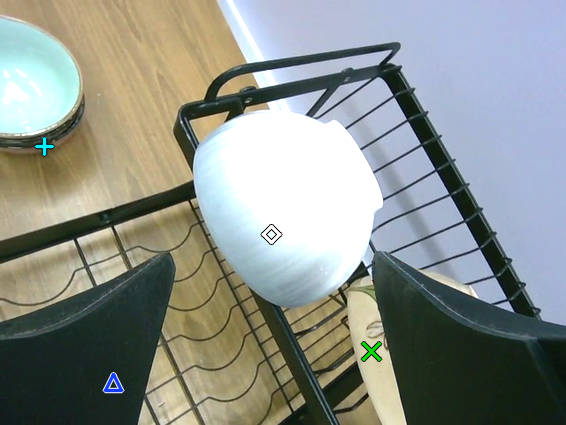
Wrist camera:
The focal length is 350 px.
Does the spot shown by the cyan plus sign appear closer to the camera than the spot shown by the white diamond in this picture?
no
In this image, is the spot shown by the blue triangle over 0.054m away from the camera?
yes
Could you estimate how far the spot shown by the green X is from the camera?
0.178m.
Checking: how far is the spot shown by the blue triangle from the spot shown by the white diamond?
roughly 0.085m
